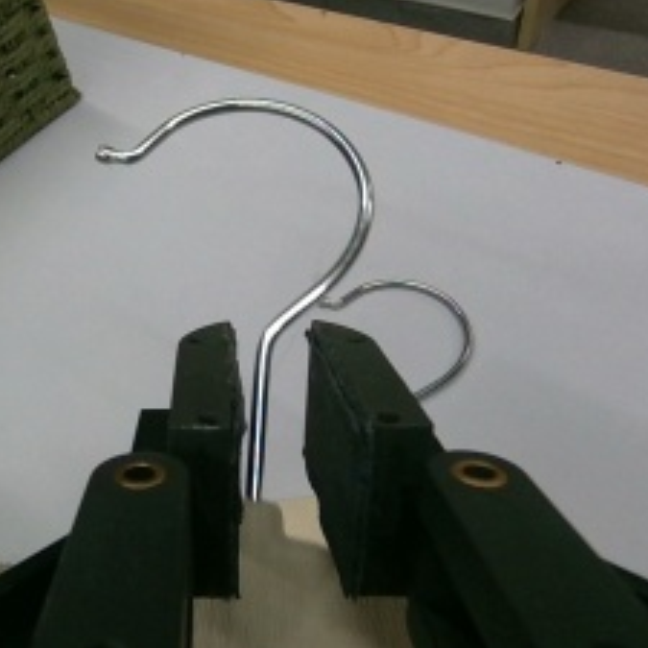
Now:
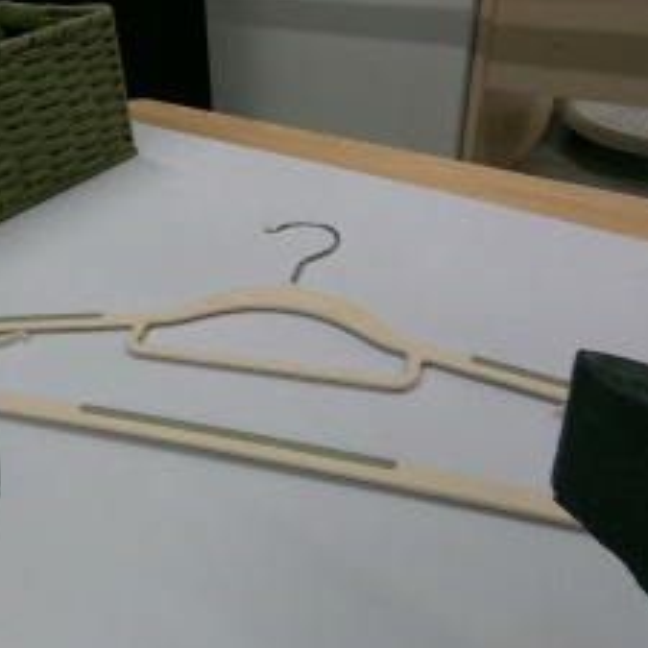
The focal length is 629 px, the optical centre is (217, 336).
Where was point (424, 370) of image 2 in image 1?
out of view
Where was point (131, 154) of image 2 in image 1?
[67, 102]
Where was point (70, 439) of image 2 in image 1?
out of view
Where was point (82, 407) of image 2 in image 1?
out of view
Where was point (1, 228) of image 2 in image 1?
out of view
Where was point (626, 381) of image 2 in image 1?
on the gripper
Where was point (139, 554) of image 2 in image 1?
out of view
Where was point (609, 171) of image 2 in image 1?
out of view
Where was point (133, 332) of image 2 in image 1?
hidden
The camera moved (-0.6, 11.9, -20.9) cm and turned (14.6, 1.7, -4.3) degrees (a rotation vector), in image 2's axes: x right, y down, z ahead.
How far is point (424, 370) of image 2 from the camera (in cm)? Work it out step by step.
Same point in image 1: out of view, so can't triangulate
Depth: about 30.5 cm
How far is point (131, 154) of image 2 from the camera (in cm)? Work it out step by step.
Same point in image 1: (67, 102)
Lens distortion: small
Without the rotation = (67, 102) rotated by (-14.6, -1.7, 4.3) degrees = (68, 260)
Disparity in y = 260 - 154 = 106 px
Pixels from centre = 260 - 336 = -76 px
Depth = (focal length * move down - pixels from centre * move ahead) / disparity = (629 * 11.9 - (-76) * (-20.9)) / 106 = (7485.1 - 1588.4) / 106 = 5896.7 / 106 = 55.6 cm
